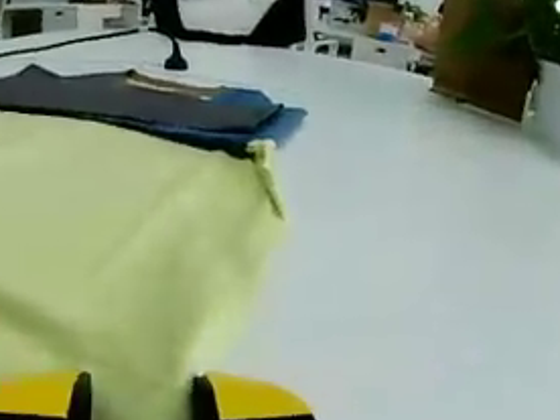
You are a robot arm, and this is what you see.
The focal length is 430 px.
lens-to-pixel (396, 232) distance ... 25.2 centimetres
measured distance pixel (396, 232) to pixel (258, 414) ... 18.0 centimetres
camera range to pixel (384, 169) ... 34.8 centimetres
